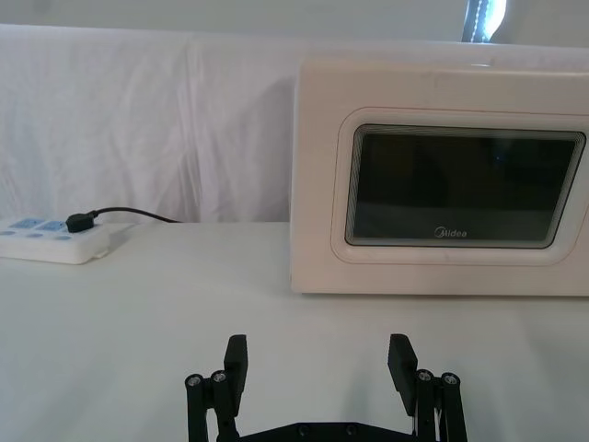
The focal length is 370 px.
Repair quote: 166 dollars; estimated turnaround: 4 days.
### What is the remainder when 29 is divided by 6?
5

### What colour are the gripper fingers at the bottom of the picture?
Black

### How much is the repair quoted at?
166 dollars

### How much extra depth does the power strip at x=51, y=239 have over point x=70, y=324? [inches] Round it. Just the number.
4

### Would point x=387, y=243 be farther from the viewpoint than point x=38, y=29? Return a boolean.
false

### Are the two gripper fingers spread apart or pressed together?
The two gripper fingers are spread apart.

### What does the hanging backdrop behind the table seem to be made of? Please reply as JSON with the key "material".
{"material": "fabric"}

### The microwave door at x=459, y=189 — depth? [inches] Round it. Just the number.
14

